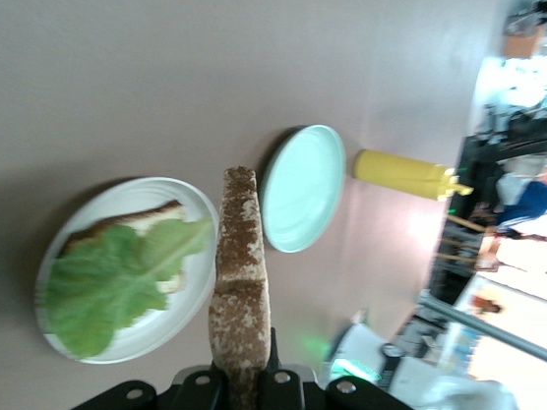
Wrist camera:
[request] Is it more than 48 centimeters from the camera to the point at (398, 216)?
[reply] yes
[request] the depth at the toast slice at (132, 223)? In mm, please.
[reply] 369 millimeters
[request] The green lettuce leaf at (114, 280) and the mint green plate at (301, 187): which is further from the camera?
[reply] the mint green plate
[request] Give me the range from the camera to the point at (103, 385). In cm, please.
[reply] 42.2 centimeters
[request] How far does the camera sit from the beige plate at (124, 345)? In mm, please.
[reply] 406 millimeters
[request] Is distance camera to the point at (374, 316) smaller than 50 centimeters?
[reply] no
